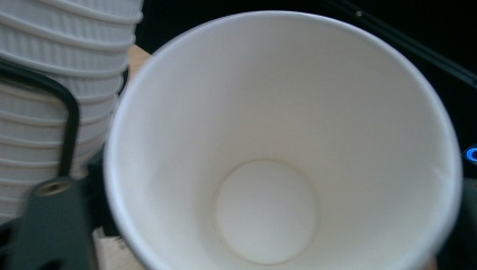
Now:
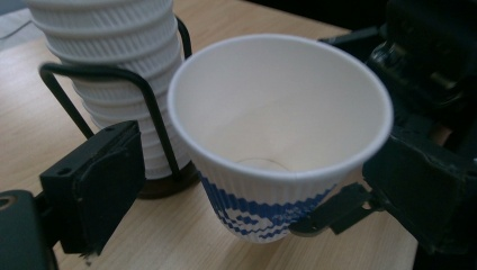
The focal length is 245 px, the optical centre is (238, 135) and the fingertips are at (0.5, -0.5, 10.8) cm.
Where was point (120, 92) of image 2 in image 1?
[36, 108]
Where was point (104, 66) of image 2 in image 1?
[29, 71]
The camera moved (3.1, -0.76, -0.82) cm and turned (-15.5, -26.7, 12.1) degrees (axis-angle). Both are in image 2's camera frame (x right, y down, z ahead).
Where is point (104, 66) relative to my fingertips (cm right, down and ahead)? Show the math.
Match in image 1: (29, 71)
Lens distortion: small
Corrected for the turn = (29, 71) rotated by (15.5, 26.7, -12.1) degrees = (157, 47)
Shift in x = 157 - 104 = 53 px
Pixels from centre = 157 - 238 = -81 px
Depth = (focal length * move right - pixels from centre * move ahead) / shift = (245 * 3.1 - (-81) * (-0.82)) / 53 = (759.5 - 66.42) / 53 = 693.08 / 53 = 13.1 cm
Right of the camera = (x - centre x) * depth / focal length = (104 - 238) * 13.1 / 245 = -7.2 cm
Down from the camera = (y - centre y) * depth / focal length = (66 - 135) * 13.1 / 245 = -3.7 cm
From the fingertips = (right, down, depth) - fingertips = (-7.2, -3.7, 13.1) - (0.5, -0.5, 10.8) = (-7.7, -3.2, 2.3) cm
Would the fingertips close on that exact spot? no
